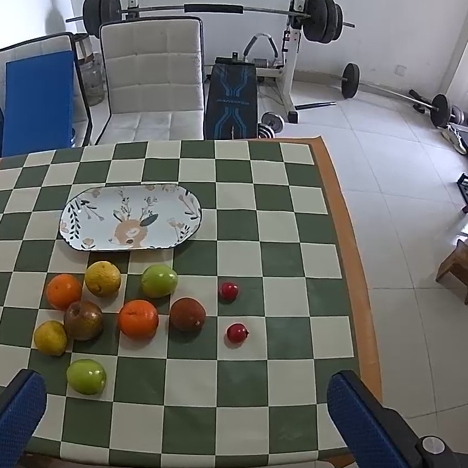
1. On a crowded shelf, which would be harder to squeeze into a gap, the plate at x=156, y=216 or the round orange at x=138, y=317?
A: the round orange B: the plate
B
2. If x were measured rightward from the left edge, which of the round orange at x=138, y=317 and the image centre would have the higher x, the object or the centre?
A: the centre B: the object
A
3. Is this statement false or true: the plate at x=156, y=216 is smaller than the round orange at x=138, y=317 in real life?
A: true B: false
B
